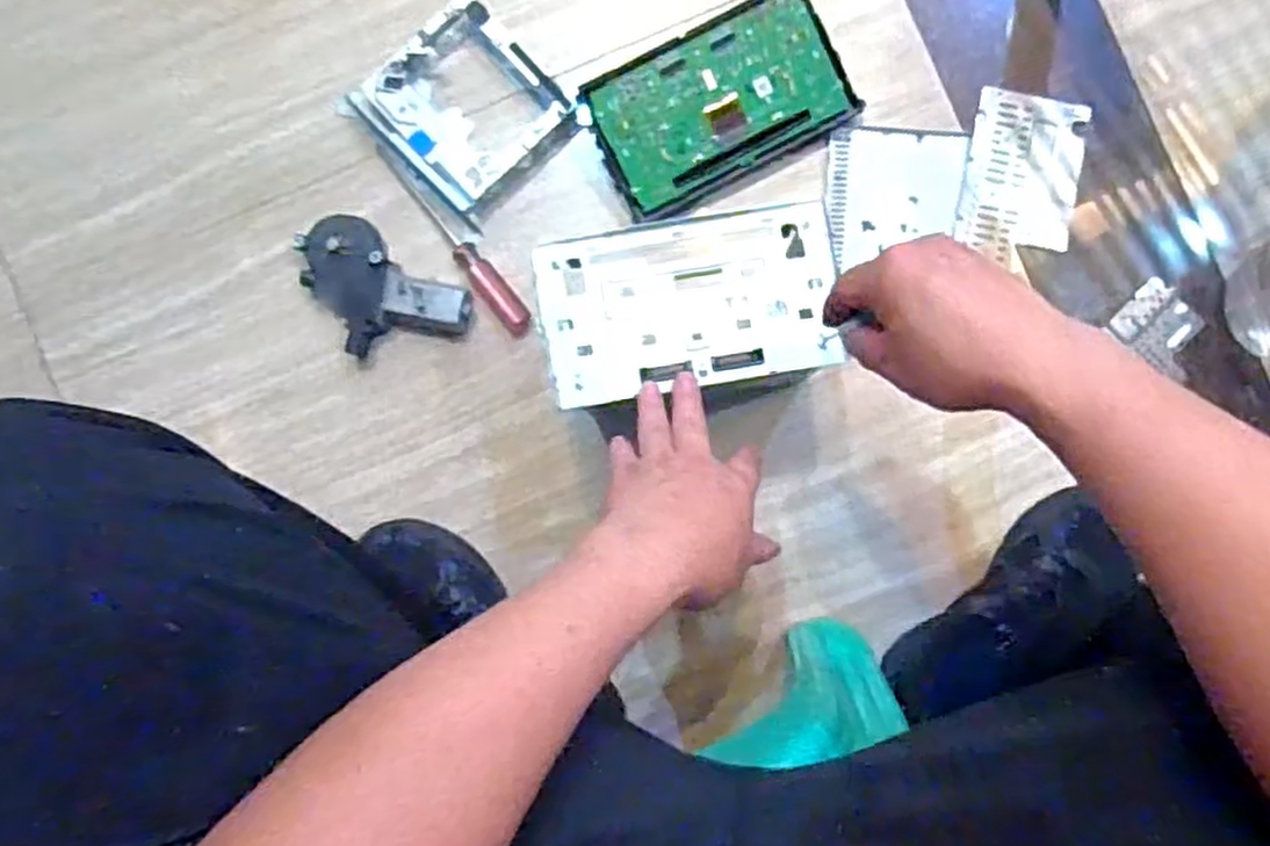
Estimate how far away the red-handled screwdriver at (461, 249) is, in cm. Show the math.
Edge pixels: (377, 145), (526, 332)
True size across the view ~ 20.7 cm
Size in the image = sqrt((526 - 377)**2 + (332 - 145)**2) = 239 px
Focal length ~ 850 px
Distance from the camera = focal length * true size / size in the image = 850 * 20.7 / 239 = 73.6 cm
